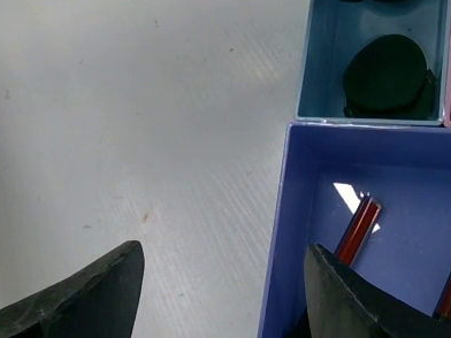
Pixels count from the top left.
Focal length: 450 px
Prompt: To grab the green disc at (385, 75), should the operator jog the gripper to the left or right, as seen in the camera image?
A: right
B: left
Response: A

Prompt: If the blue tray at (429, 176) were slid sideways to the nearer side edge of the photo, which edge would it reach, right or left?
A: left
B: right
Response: B

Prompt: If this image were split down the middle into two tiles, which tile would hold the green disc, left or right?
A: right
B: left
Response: A

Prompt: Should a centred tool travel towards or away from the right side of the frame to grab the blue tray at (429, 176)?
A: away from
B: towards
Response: B

